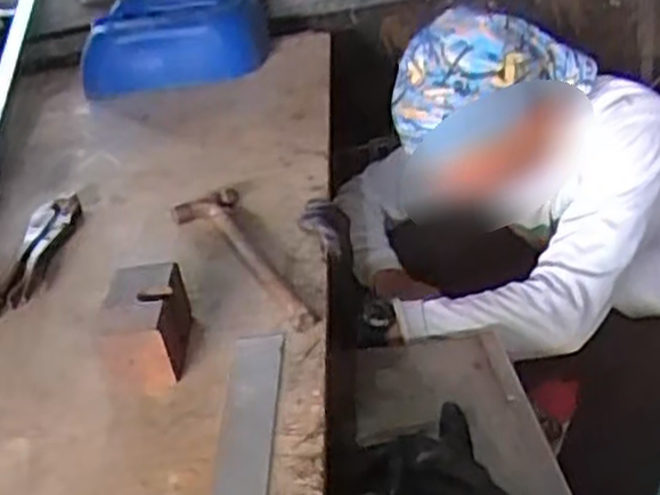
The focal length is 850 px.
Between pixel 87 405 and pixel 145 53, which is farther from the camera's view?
pixel 145 53

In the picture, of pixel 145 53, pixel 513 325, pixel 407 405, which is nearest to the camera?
pixel 407 405

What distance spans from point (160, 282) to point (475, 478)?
13.03 inches

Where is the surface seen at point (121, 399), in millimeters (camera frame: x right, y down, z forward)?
(-183, 133, 749)

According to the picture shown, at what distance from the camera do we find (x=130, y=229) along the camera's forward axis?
39.65 inches

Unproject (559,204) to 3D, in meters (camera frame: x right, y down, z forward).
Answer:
(0.297, -0.055, 1.092)

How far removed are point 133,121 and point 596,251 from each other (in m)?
0.668

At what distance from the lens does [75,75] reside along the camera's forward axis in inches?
54.58

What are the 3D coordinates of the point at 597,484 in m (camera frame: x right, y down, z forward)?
(0.350, 0.309, 1.102)

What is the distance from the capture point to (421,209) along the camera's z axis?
136.6cm

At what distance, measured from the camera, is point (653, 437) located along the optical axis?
112.7 centimetres

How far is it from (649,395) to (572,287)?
0.963ft

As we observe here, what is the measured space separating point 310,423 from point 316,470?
4.9 cm

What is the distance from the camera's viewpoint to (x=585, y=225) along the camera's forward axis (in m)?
1.010

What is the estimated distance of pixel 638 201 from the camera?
3.299 feet

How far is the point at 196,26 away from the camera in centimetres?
132.9

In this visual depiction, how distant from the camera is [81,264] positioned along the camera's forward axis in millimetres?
934

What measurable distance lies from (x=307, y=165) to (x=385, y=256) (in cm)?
27.1

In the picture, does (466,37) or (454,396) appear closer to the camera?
(454,396)

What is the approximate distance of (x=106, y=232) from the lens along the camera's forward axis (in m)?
1.004

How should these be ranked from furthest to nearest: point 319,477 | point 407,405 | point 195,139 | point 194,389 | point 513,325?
point 195,139 > point 513,325 > point 407,405 > point 194,389 > point 319,477

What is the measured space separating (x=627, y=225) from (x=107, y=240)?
61.1 cm

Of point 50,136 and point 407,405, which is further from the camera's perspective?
point 50,136
